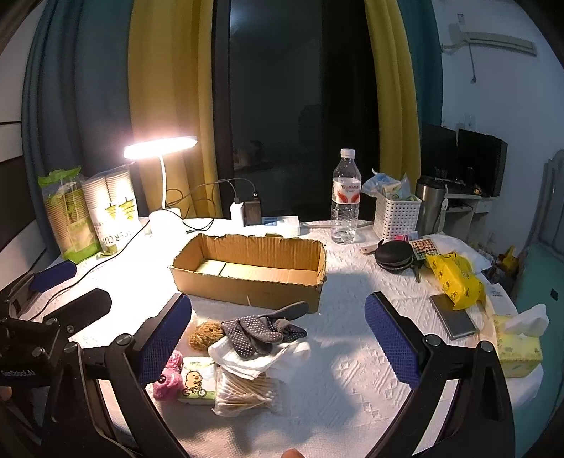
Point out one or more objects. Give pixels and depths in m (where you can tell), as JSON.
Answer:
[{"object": "tissue box", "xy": [517, 345]}, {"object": "brown plush", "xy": [203, 333], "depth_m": 0.254}, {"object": "water bottle", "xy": [346, 199]}, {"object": "open cardboard box", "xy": [246, 283], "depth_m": 0.315}, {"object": "black case", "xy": [393, 255], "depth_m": 0.397}, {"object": "yellow pack", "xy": [456, 283], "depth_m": 0.296}]

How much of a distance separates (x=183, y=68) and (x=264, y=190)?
642 millimetres

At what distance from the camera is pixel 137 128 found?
0.548m

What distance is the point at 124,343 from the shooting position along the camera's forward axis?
0.059 metres

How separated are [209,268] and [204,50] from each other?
65.0 cm

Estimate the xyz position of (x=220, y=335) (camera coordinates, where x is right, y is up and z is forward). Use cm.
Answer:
(-8.1, -14.2, 25.9)

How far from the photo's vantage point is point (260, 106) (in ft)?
2.731

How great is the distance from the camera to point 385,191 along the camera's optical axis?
480mm

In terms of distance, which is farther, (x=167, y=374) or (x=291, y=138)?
(x=291, y=138)

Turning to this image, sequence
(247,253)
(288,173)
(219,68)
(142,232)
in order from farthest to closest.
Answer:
(288,173) → (219,68) → (142,232) → (247,253)

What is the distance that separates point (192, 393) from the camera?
18.2cm

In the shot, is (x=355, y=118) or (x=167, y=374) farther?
(x=355, y=118)

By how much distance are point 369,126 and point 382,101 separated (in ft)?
0.528

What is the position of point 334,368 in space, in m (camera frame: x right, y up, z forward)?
(0.069, -0.182, 0.239)

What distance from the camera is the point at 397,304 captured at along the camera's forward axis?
0.330m

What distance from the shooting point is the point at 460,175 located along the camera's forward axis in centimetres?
128.3

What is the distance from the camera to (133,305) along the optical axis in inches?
12.88

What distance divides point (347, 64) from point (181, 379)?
122.2 cm
